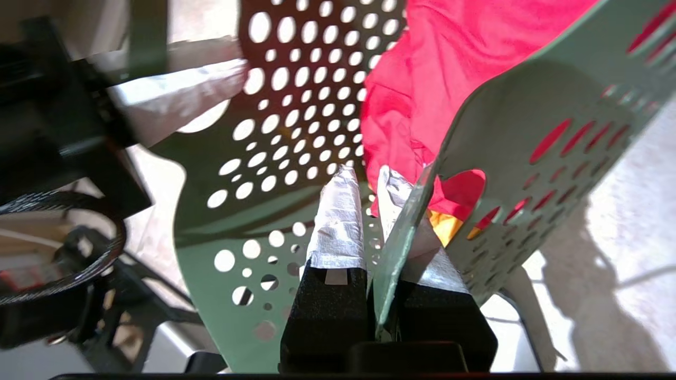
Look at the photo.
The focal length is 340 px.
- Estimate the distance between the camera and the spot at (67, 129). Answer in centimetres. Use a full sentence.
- Looking through the camera, the spot at (67, 129) is about 15.7 centimetres away.
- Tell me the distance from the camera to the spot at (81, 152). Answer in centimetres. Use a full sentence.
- The camera is separated from the spot at (81, 152) by 15.8 centimetres.
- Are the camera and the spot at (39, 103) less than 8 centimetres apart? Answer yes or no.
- no
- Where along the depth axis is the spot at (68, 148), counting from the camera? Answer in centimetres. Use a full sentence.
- Looking through the camera, the spot at (68, 148) is about 15.5 centimetres away.
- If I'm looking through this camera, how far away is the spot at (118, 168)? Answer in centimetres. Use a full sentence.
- The camera's distance to the spot at (118, 168) comes out to 17.3 centimetres.
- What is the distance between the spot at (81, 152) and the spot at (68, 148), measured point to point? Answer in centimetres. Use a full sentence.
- From the spot at (81, 152) to the spot at (68, 148) it is 0.5 centimetres.
